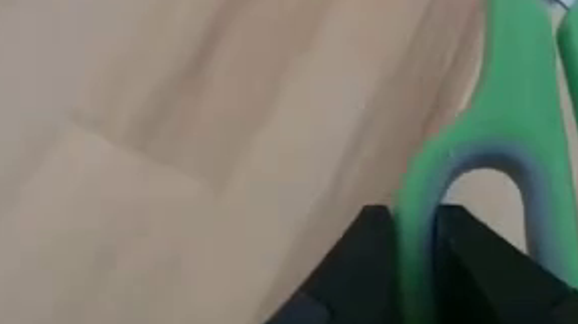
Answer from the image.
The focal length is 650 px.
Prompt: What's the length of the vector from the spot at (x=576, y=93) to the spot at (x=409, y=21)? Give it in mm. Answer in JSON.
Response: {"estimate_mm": 89}

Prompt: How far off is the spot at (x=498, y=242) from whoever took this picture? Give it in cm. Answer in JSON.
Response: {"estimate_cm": 8.8}

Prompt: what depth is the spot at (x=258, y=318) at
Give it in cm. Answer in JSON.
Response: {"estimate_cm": 15.8}

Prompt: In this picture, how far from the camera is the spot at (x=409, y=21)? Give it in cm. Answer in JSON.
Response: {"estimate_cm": 18.9}

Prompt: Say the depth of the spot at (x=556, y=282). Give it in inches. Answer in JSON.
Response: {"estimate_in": 2.9}

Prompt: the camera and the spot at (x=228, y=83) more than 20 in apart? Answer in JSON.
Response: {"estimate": false}

